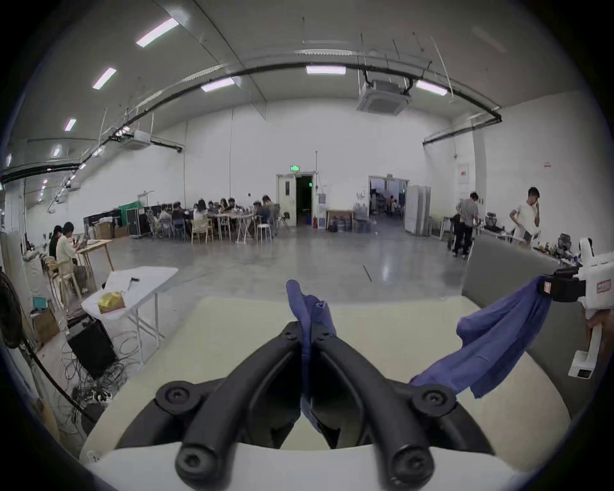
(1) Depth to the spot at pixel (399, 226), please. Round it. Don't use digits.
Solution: seven hundred forty-one centimetres
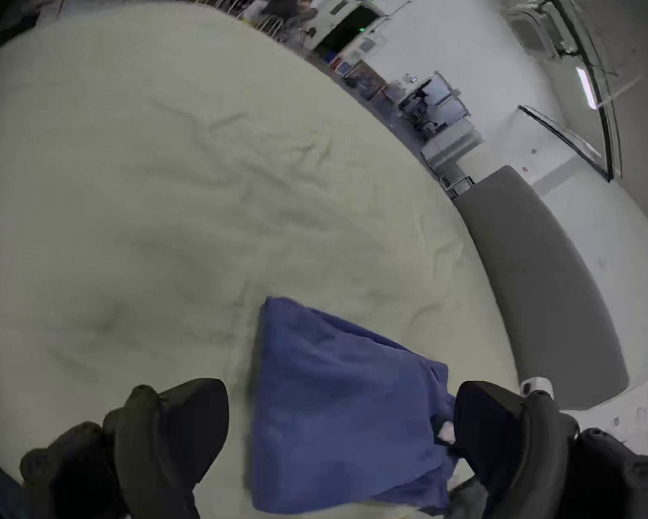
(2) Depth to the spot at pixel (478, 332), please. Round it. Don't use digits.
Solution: fifty-four centimetres
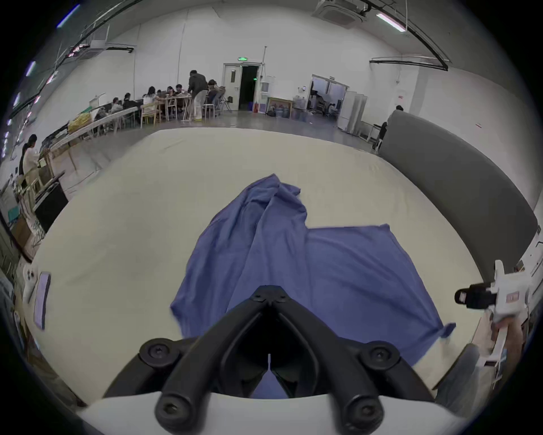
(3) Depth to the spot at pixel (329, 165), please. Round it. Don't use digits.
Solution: seventy-two centimetres
